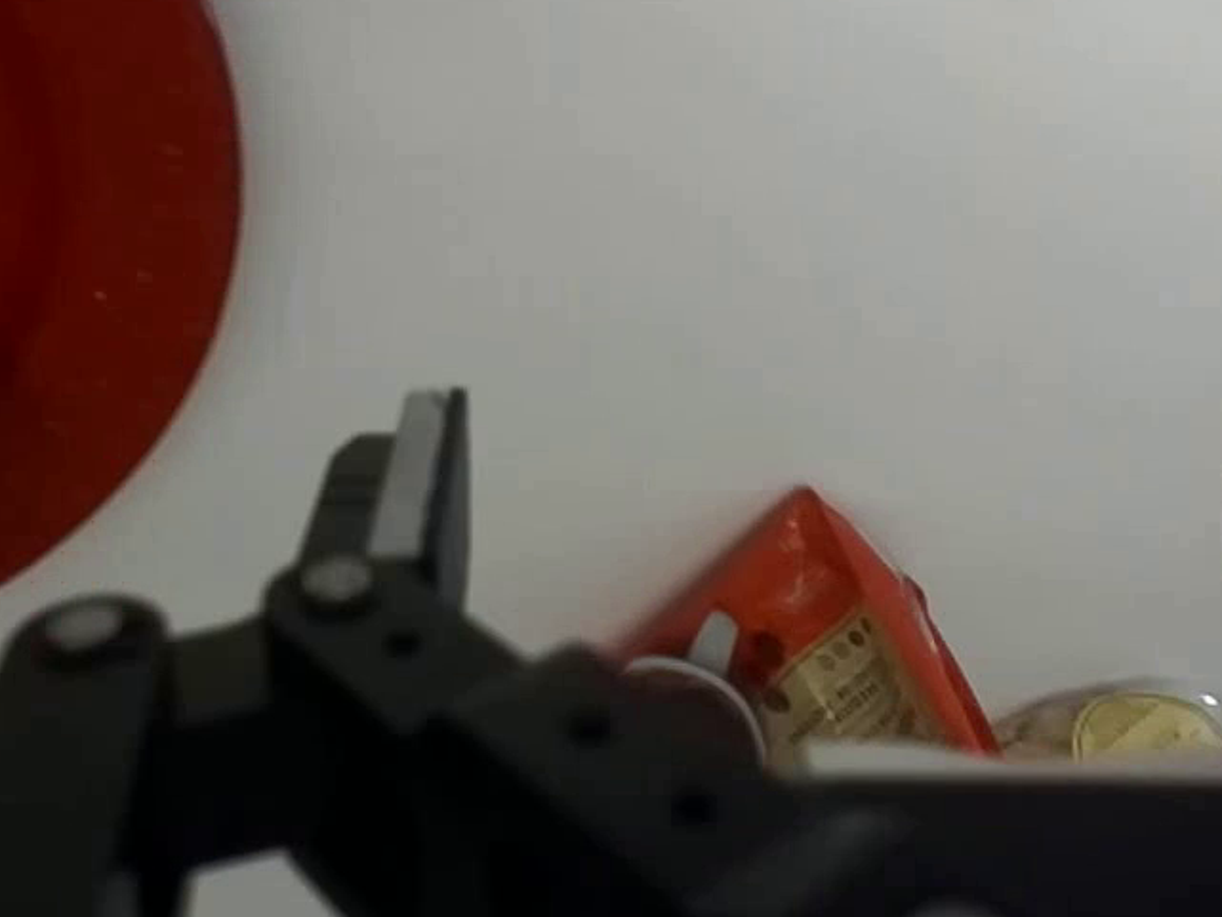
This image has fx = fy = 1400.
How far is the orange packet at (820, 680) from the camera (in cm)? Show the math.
Actual size ≈ 6.2 cm
Opposite edges: (768, 734), (914, 583)
Size in pixels = √((914 - 768)² + (734 - 583)²) = 210 px
Distance = focal length · actual size / size in pixels = 1400 · 6.2 / 210 = 41.3 cm
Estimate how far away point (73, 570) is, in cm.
36.4
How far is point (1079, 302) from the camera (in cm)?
42.4
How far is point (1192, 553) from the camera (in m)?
0.503
